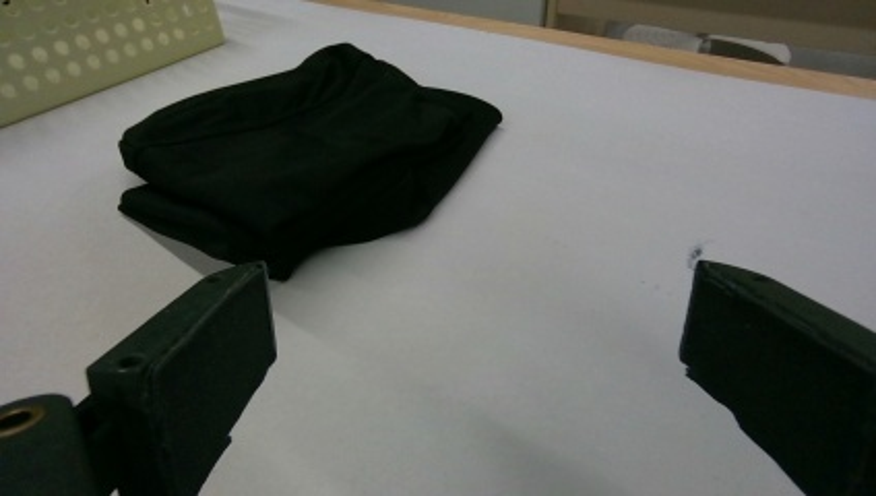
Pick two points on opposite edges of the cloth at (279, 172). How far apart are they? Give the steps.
True size ≈ 19.6 cm
Edge pixels: (146, 222), (475, 99)
Apparent size = √((475 − 146)² + (222 − 99)²) = 351 px
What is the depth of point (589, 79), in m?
0.333
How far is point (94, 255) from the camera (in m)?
0.216
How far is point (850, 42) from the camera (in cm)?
103.7
